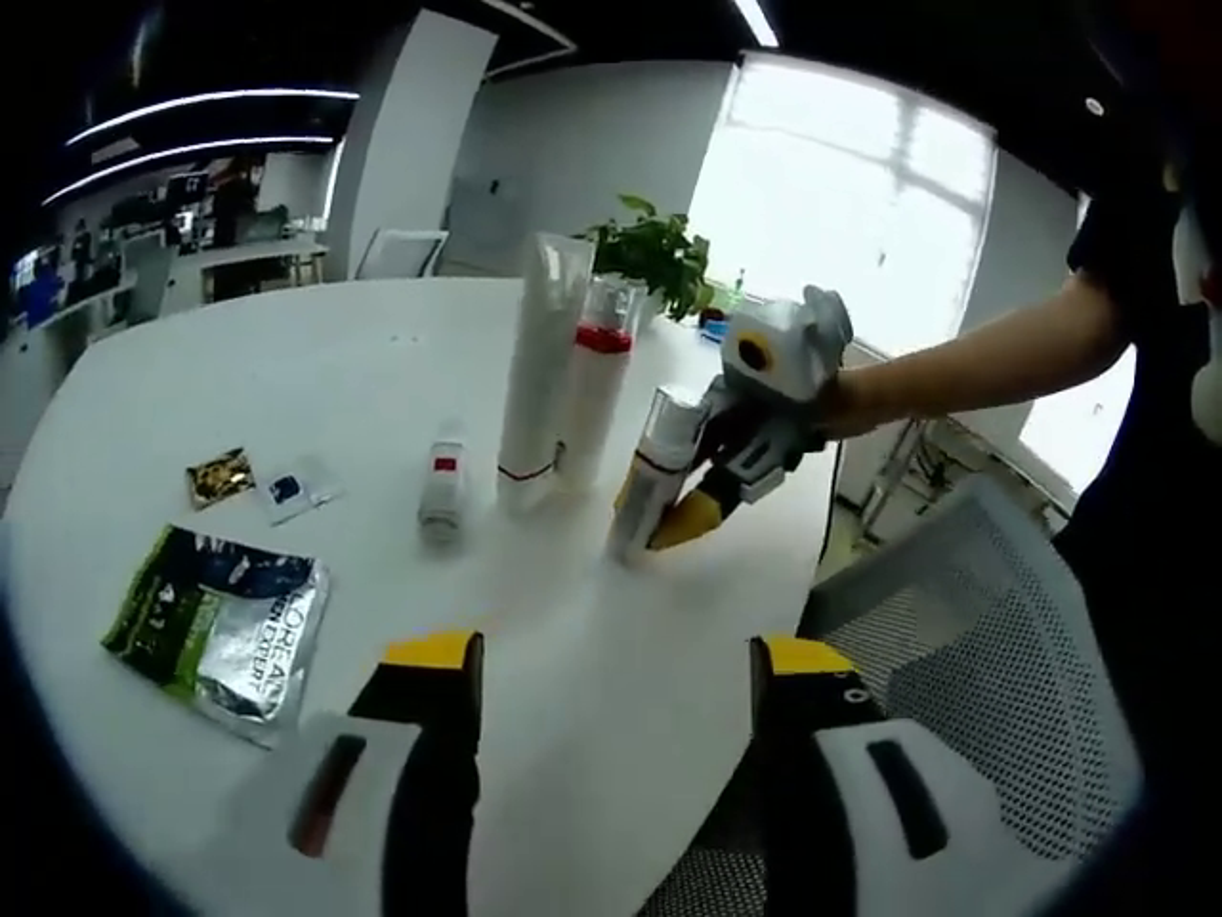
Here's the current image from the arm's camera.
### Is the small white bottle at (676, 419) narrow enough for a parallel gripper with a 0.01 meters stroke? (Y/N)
N

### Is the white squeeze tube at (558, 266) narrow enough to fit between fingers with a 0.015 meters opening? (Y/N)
N

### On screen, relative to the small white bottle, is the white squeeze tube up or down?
up

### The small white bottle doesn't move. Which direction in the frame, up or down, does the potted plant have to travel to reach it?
down

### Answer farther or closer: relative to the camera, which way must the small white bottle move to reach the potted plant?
farther

